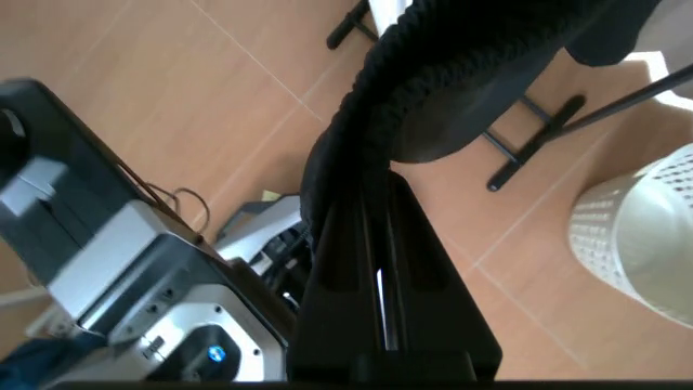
Of the two, the spot at [146, 105] and the spot at [569, 237], the farther is the spot at [146, 105].
The range from the camera to the spot at [261, 223] is 102 cm.
The distance separating the spot at [285, 67] and the spot at [152, 94] is roughly 53 cm.
From the viewpoint of this photo, the spot at [195, 80] is 132 cm away.
Straight-line distance, the spot at [146, 105] to the spot at [261, 223]: 75 cm.
As far as I can tell, the spot at [285, 67] is 127 cm from the camera.
